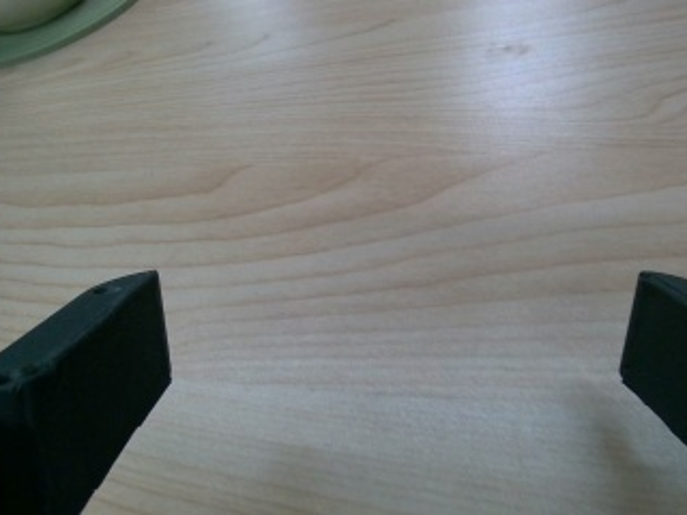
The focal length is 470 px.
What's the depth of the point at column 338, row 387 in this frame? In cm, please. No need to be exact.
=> About 12 centimeters
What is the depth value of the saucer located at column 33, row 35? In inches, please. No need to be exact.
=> About 12 inches
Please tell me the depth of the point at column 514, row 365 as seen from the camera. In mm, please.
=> About 116 millimeters
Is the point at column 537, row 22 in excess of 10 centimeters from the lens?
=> Yes
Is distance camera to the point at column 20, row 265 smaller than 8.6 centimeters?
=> No
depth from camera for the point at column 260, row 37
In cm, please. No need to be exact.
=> About 24 centimeters
